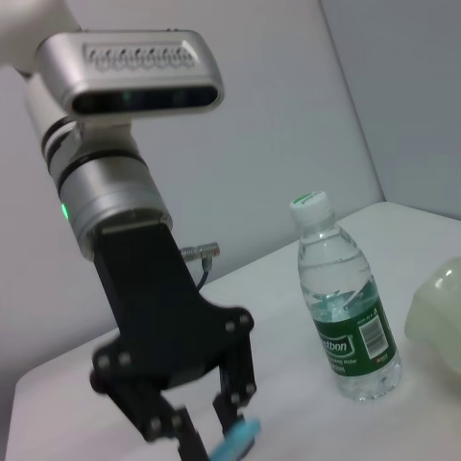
To slide the bottle near (337, 282) toward the centre of the photo, which side of it should I push, right or left?
right
Which vertical rule-of-thirds line is the bottle near (337, 282) farther from: right or left?
left
